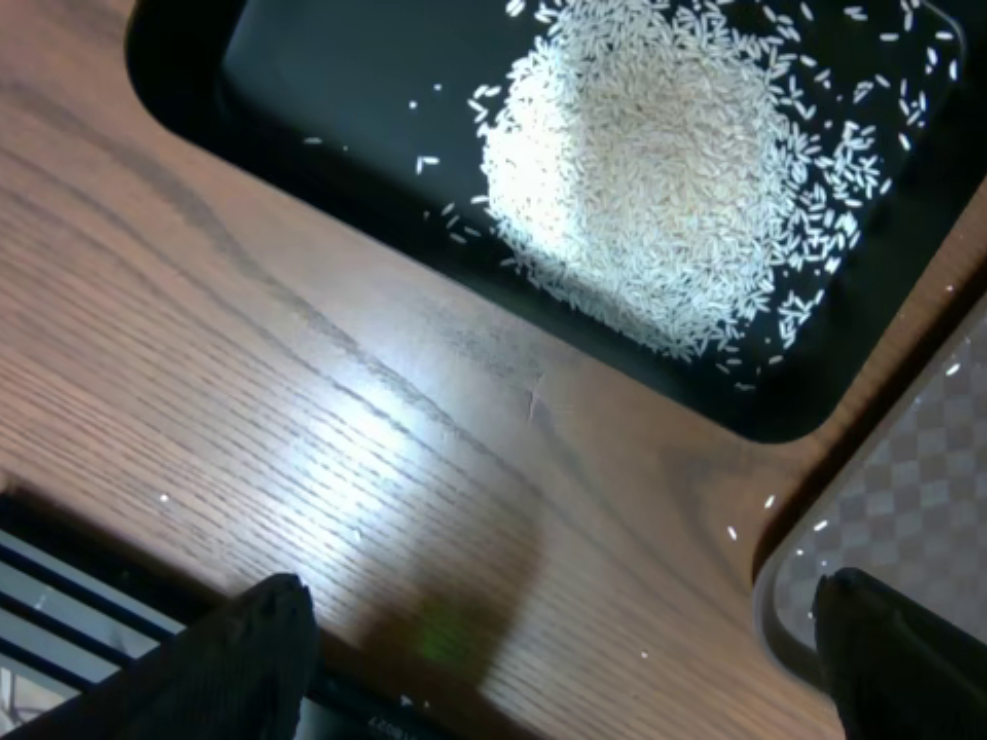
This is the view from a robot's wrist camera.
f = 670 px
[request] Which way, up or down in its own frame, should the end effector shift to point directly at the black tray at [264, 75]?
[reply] up
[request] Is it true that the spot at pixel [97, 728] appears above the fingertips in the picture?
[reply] no
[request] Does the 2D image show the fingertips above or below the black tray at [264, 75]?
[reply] below
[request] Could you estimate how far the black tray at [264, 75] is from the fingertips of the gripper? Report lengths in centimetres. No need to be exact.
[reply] 24 cm
